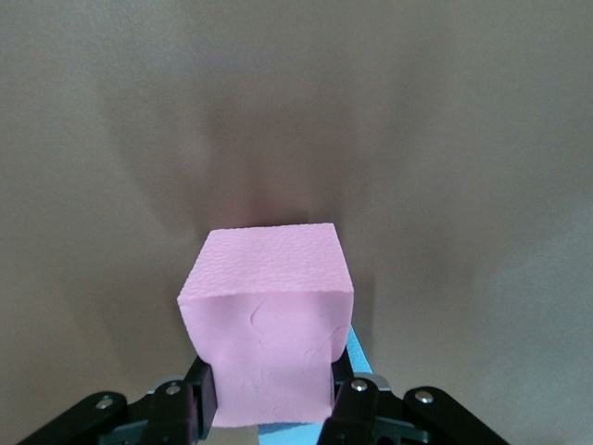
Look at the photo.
Is the pink foam cube at 269,319 or is pixel 163,103 the farther one from the camera? Format: JSON
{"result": "pixel 163,103"}
Is pixel 547,151 or is pixel 260,106 the farther one from the camera? Format: JSON
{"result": "pixel 547,151"}
Depth to pixel 69,285, please. (in inches) Format: JSON
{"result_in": 6.9}
How far does pixel 450,184 lie from the point of view of this shot in inches? Format: JSON
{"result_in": 7.2}
Pixel 278,174 — depth in inches? Format: JSON
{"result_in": 6.6}
